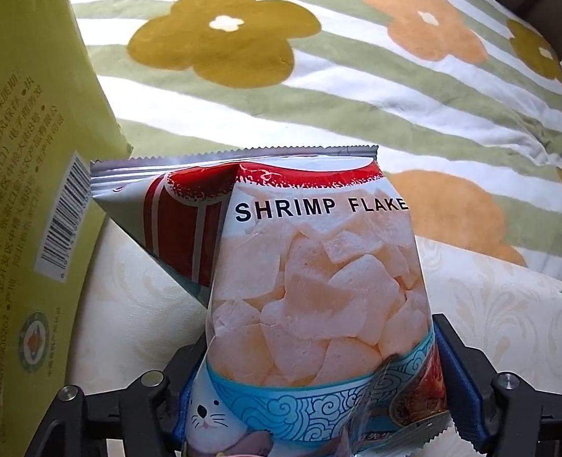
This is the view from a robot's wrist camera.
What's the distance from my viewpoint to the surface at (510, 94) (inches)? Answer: approx. 18.4 in
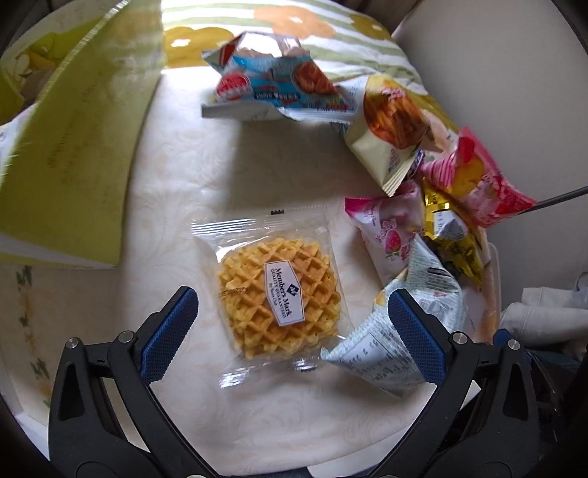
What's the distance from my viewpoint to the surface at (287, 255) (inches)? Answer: approx. 6.5 in
